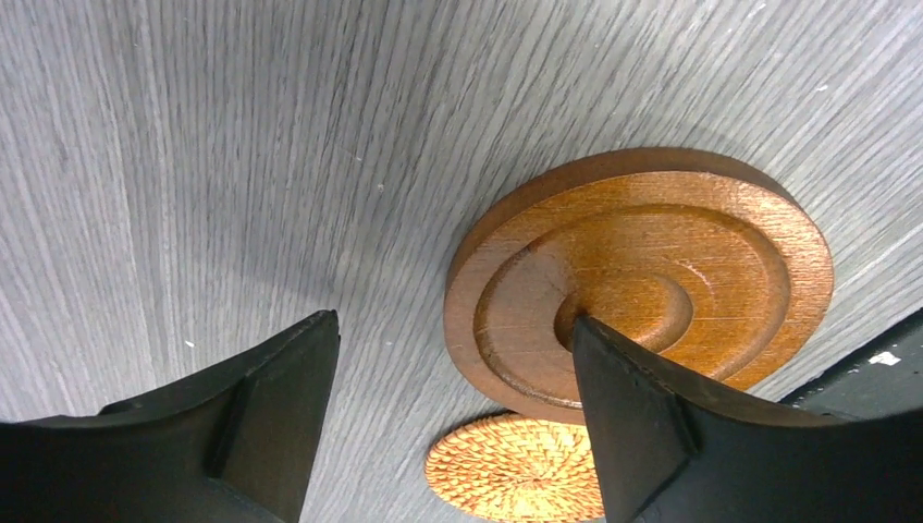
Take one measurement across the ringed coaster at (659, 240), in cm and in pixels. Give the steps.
Real span ≈ 10.2 cm
Edge pixels: (445, 319), (824, 240)
Span in pixels = sqrt((824 - 445)^2 + (319 - 240)^2) = 387 px
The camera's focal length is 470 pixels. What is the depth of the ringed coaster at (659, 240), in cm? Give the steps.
Depth = focal length * real span / span in pixels = 470 * 10.2 / 387 = 12.4 cm
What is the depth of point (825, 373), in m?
0.170
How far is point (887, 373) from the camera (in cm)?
16.4
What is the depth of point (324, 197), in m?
0.126
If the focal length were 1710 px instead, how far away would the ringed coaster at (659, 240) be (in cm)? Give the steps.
Depth = focal length * real span / span in pixels = 1710 * 10.2 / 387 = 45.1 cm
